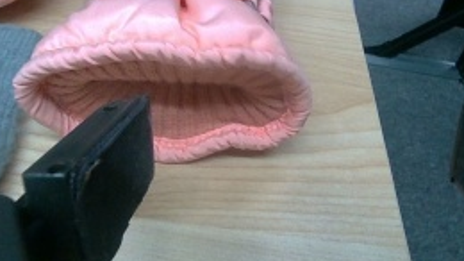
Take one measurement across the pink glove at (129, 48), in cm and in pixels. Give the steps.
Physical size ~ 8.0 cm
Endpoints: (25, 65), (270, 26)
Size in pixels = sqrt((270 - 25)**2 + (65 - 26)**2) = 248 px
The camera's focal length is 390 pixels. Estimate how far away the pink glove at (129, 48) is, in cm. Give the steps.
Distance from the camera = focal length * physical size / size in pixels = 390 * 8.0 / 248 = 12.6 cm
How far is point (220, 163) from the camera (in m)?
0.15
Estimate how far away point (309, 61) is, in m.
0.21
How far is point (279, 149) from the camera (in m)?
0.16
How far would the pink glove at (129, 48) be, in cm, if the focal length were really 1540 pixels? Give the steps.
Distance from the camera = focal length * physical size / size in pixels = 1540 * 8.0 / 248 = 49.7 cm
